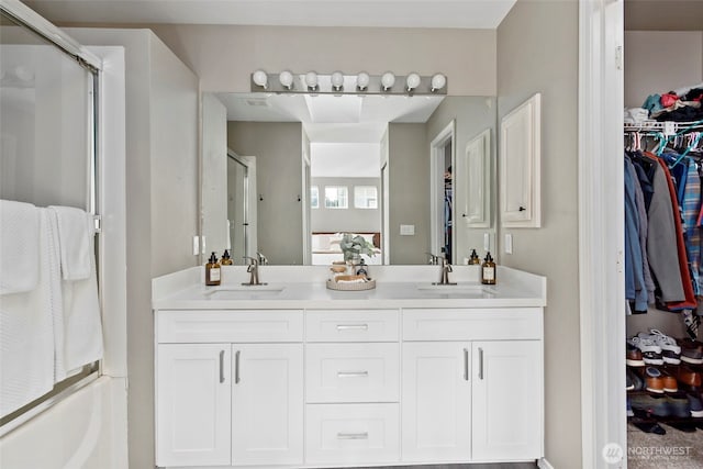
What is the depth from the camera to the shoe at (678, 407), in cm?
215.8
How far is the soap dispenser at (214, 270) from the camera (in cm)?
221.3
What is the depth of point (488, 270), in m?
2.242
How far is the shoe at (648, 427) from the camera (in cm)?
213.1
